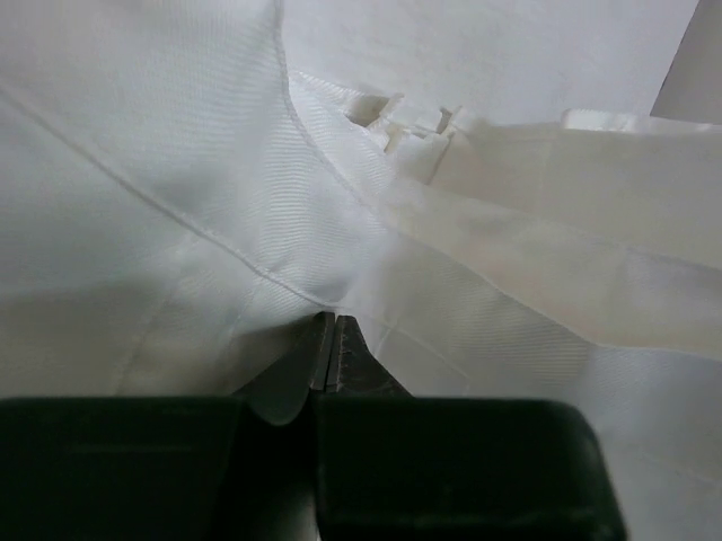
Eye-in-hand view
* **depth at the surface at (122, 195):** 8.2 cm.
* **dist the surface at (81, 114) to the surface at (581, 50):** 27.4 cm.
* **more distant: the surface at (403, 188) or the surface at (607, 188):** The surface at (607, 188).
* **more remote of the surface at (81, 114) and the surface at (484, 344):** The surface at (484, 344).
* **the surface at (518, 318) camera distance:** 15.3 cm.
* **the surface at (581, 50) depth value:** 25.4 cm.
